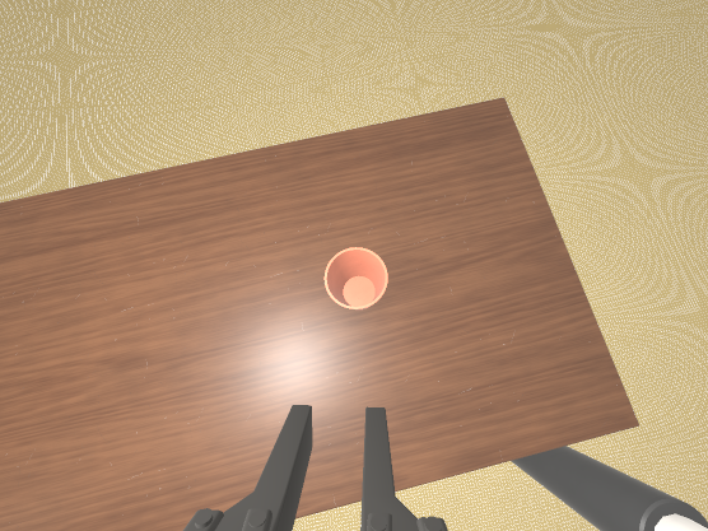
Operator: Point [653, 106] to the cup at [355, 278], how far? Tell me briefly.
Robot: Close to 158.8 centimeters.
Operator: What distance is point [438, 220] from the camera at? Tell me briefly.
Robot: 49.5 centimeters.
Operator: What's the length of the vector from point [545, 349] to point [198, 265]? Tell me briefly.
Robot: About 52.1 centimeters.
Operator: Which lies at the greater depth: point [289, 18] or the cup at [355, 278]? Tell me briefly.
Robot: Looks like point [289, 18].
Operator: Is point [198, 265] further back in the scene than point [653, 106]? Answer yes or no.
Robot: no
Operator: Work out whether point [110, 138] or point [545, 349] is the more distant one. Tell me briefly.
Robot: Point [110, 138], I'd say.
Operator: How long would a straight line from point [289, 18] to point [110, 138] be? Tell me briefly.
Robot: roughly 91.6 centimeters
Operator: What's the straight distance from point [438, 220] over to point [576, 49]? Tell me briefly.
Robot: Straight line: 146.3 centimeters.
